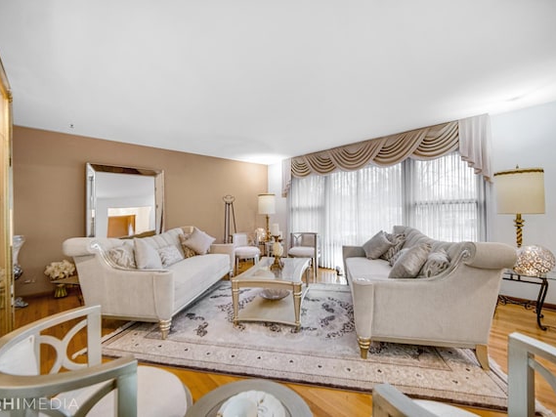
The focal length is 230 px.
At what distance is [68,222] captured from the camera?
131 inches

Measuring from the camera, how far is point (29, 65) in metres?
1.84

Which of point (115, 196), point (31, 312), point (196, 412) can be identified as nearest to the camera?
point (196, 412)

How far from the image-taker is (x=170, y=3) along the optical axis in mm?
1303

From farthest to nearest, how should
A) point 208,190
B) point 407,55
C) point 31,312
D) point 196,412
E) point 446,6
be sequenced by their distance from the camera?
point 208,190 → point 31,312 → point 407,55 → point 446,6 → point 196,412

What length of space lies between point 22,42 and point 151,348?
7.97 feet

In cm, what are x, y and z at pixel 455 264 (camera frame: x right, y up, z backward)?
(125, -39, -160)

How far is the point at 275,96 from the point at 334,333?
2375 millimetres

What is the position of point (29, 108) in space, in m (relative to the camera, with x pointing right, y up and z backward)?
(-2.78, 1.12, -2.56)

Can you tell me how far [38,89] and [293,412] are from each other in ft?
10.8

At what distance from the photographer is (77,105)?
251 cm

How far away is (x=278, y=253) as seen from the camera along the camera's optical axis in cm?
271

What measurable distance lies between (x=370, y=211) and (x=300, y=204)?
1491 mm

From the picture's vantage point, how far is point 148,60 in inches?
70.2

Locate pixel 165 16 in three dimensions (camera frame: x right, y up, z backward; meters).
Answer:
(-0.68, 1.17, -1.39)

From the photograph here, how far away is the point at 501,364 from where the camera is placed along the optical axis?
1636mm

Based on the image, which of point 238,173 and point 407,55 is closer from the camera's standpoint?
point 407,55

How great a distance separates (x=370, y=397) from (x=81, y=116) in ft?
13.0

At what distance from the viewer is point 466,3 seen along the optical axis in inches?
52.4

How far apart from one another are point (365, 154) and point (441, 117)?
1.09 m

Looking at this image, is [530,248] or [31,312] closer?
[530,248]

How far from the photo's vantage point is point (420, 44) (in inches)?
64.6

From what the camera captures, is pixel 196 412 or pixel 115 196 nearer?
pixel 196 412
